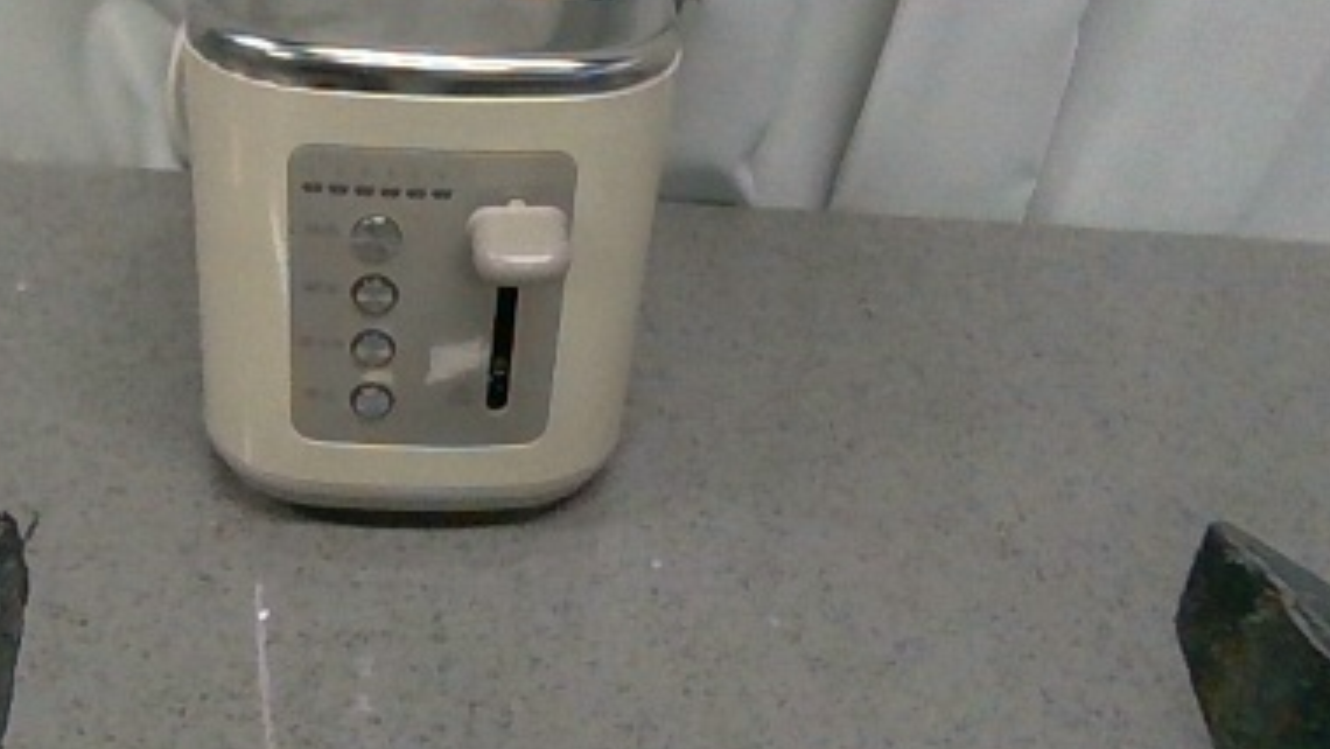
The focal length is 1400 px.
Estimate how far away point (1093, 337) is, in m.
0.628
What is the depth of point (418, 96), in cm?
39.0
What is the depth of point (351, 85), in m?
0.391
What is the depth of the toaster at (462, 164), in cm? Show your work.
Actual size ≈ 14.0 cm
Edge pixels: (194, 164), (659, 164)
Size in the image = 659 − 194 = 465 px
Distance = focal length × actual size ÷ size in the image = 1400 × 14.0 ÷ 465 = 42.2 cm
